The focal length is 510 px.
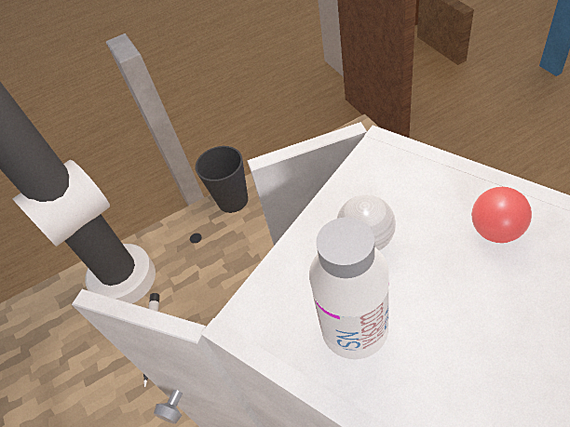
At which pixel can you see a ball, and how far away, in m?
[501,214], 0.334 m

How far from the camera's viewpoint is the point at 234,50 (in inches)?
112.17

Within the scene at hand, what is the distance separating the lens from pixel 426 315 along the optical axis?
336mm

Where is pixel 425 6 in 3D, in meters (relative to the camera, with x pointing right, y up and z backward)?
(0.683, 1.010, -2.492)

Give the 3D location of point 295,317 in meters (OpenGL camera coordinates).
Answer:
(0.007, -0.072, -0.351)

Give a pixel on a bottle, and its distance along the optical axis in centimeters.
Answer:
[350,288], 26.5 centimeters

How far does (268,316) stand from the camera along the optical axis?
1.165 ft

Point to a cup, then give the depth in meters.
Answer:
[220,167], 0.867 meters

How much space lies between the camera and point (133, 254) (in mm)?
806

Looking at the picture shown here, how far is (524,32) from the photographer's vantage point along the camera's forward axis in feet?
8.421

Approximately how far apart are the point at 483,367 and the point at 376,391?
0.224 feet

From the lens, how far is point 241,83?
2659 mm

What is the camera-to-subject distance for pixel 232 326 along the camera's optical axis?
35.5cm

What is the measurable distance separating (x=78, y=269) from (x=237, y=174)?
1.013 feet

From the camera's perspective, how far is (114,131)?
257.4cm

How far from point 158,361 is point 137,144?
2183 mm

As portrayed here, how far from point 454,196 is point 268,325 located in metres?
0.176
